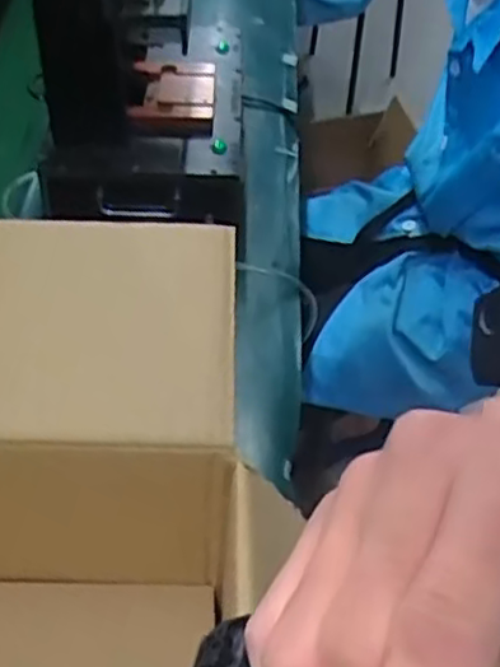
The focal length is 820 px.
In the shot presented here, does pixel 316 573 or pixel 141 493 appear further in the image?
pixel 141 493

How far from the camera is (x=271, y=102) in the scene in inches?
50.16

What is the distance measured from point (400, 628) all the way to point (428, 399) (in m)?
1.097

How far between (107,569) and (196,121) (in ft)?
1.913

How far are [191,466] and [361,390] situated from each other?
754mm

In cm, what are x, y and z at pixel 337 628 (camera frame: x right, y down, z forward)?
(1.9, 6.3, 17.5)

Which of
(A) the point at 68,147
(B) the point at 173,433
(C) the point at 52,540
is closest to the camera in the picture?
(B) the point at 173,433

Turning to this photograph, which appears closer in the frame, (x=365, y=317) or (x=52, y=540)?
(x=52, y=540)

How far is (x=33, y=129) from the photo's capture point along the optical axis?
44.67 inches

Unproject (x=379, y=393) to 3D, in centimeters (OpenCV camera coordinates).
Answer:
(19.4, 9.1, 124.6)

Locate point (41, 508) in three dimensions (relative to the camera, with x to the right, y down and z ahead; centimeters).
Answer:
(-14.7, 12.3, 56.3)

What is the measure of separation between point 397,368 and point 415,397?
0.211ft

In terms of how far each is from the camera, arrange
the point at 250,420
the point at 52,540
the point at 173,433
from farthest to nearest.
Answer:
the point at 250,420 → the point at 52,540 → the point at 173,433

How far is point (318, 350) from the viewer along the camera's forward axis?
119.8 centimetres

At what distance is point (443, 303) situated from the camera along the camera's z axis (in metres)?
1.165

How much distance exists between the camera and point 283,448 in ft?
2.808

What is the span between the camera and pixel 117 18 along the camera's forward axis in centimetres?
90.5

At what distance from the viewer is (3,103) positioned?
3.899 ft

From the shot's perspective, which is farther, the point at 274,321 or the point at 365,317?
the point at 365,317

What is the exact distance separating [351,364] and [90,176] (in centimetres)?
48.1

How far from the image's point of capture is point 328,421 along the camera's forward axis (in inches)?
61.78

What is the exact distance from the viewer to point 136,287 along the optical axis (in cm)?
53.9

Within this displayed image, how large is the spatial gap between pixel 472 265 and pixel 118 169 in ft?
1.688
